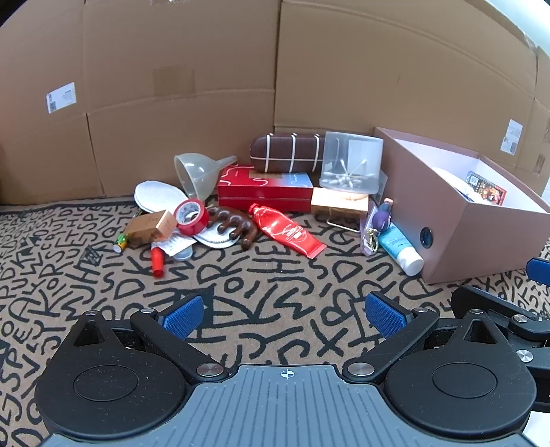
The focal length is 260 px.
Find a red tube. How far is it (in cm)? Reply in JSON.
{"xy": [288, 231], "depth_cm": 34.2}
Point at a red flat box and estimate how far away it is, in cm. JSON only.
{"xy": [265, 189], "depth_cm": 36.8}
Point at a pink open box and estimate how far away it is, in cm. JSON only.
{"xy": [457, 237], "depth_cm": 23.9}
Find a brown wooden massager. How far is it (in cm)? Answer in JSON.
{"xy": [245, 226], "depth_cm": 34.6}
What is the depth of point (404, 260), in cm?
29.4
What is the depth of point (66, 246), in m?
0.299
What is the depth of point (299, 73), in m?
0.357
